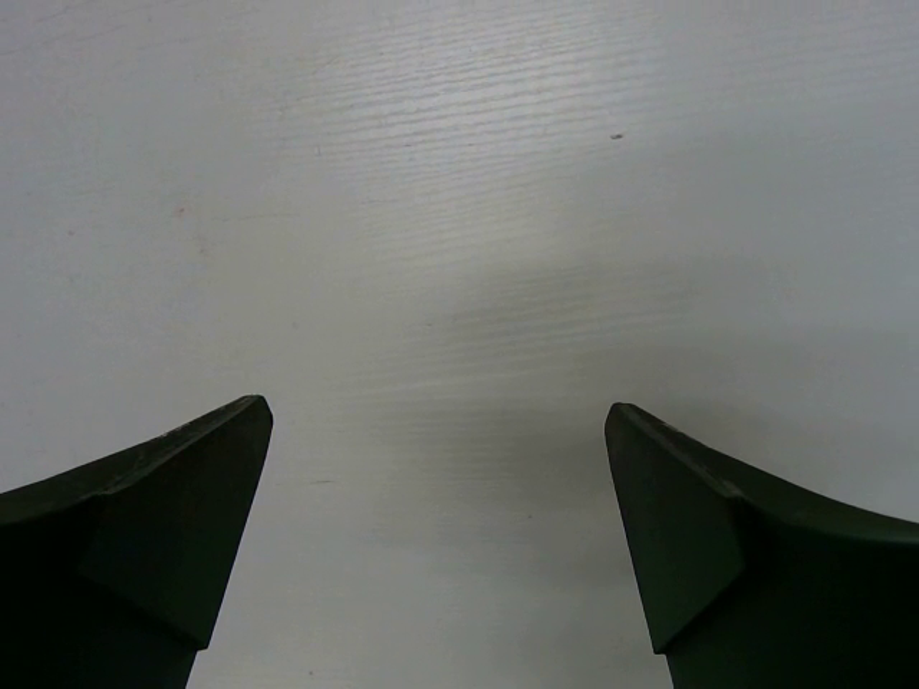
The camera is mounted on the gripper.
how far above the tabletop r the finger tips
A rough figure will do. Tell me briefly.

The tool tip's height over the tabletop is 11 centimetres.

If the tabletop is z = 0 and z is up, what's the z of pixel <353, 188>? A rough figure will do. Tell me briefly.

Measured up from the tabletop, pixel <353, 188> is at 0 centimetres.

